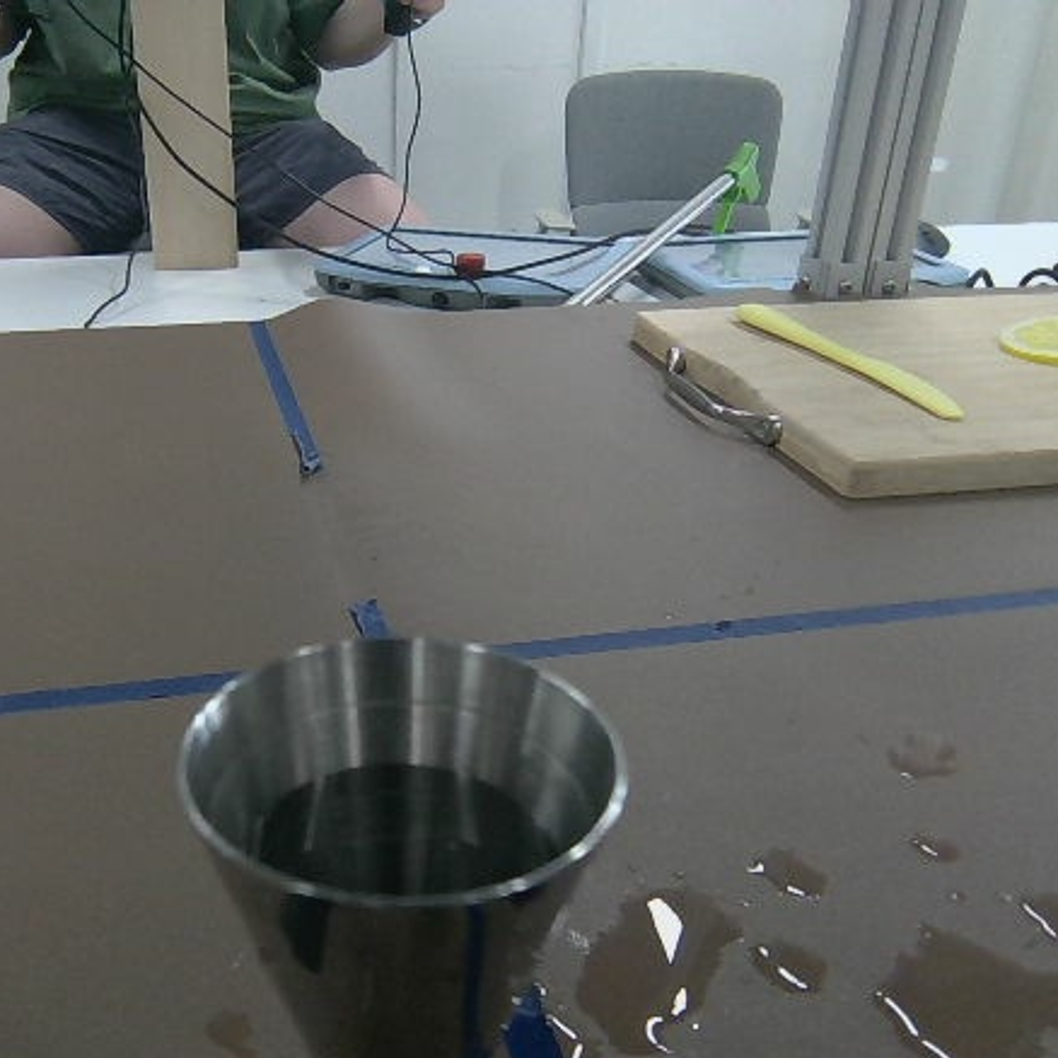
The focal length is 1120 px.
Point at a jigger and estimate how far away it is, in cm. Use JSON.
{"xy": [402, 803], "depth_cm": 14.6}
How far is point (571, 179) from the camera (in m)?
2.290
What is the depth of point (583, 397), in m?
0.577
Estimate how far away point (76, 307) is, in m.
1.120
